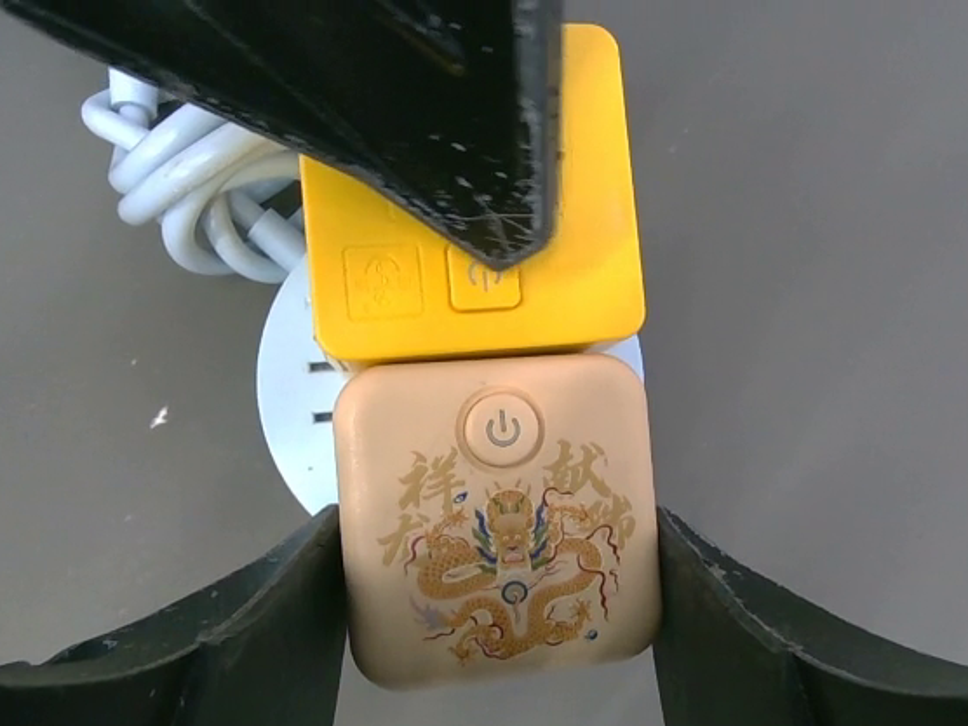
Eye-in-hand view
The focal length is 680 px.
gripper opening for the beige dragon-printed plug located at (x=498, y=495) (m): 0.056
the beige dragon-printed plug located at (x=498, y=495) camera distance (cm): 11.9
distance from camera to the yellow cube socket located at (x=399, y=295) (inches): 4.6
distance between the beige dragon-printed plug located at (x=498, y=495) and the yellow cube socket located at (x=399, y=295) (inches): 1.5
